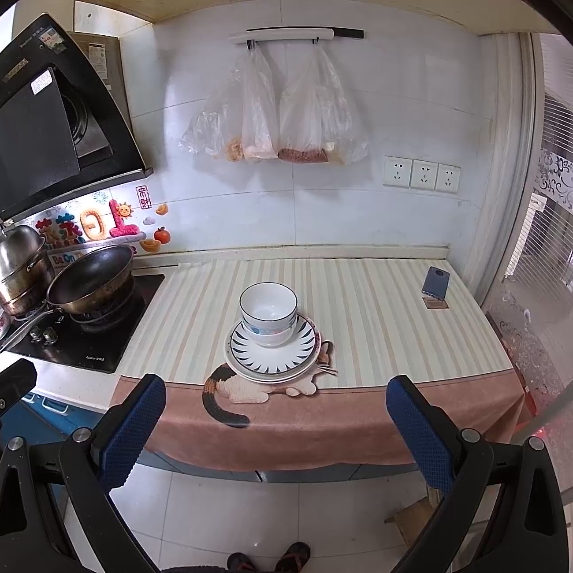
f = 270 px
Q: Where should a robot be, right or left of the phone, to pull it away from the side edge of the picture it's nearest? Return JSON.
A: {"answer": "left"}
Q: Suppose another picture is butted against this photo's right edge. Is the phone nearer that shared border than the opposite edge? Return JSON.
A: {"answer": "yes"}
